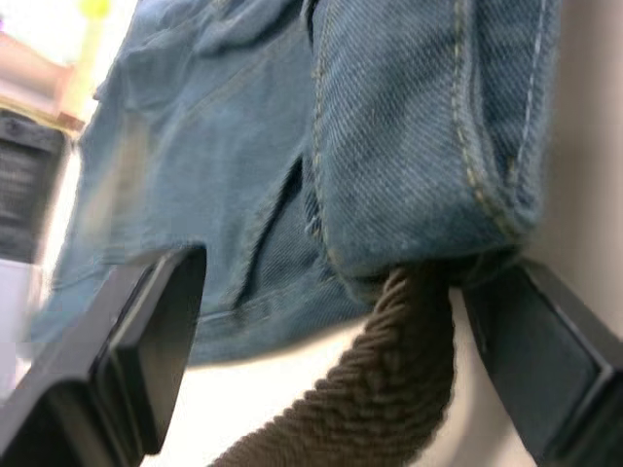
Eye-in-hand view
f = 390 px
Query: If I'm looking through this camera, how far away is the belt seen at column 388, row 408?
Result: 68 millimetres
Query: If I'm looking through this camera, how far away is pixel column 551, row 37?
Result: 69 millimetres
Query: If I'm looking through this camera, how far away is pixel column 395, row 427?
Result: 70 millimetres
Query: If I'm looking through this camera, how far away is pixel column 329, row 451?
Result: 69 millimetres
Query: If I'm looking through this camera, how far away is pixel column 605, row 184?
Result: 90 millimetres
